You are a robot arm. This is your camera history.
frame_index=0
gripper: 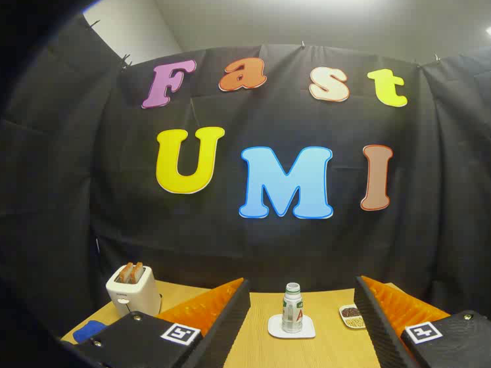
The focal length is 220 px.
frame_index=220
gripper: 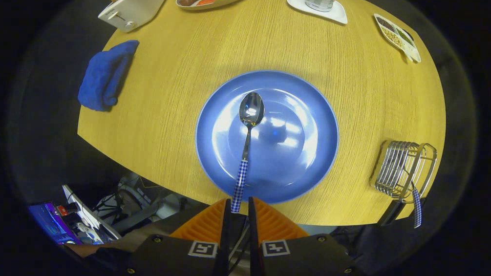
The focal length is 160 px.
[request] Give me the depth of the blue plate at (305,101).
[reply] Approximately 22.6 cm.
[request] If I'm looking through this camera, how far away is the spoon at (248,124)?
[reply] Somewhere near 23.6 cm.
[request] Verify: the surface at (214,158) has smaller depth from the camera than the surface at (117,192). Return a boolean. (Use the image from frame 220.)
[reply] True
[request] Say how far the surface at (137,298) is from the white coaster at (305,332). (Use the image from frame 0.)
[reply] Approximately 51.0 cm.
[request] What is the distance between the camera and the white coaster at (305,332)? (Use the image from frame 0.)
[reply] Roughly 47.8 cm from the viewpoint.
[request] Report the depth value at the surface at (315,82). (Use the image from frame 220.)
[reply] That's 23.3 cm.
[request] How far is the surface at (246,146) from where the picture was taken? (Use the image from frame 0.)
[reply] Looks like 86.6 cm.
